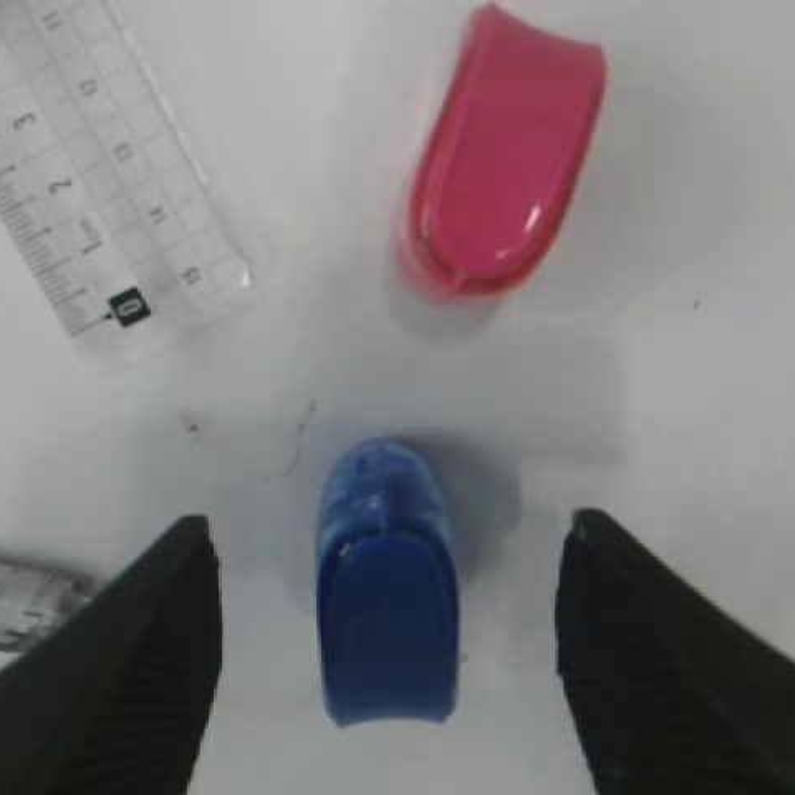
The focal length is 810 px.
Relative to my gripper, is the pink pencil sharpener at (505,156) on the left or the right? right
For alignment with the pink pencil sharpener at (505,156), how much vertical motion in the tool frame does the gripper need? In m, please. 0.056 metres up
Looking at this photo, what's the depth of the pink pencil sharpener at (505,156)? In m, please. 0.098 metres
